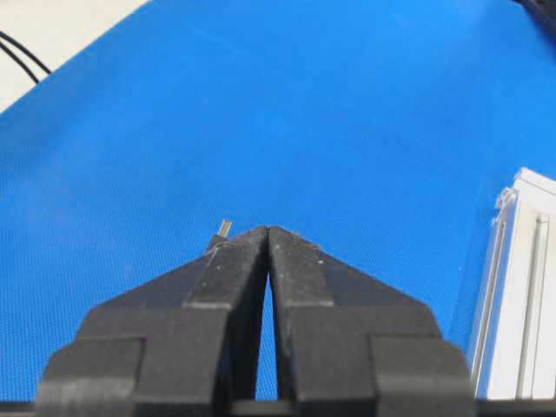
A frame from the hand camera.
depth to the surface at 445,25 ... 44.3 cm
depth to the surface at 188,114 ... 31.7 cm
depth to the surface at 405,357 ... 7.0 cm
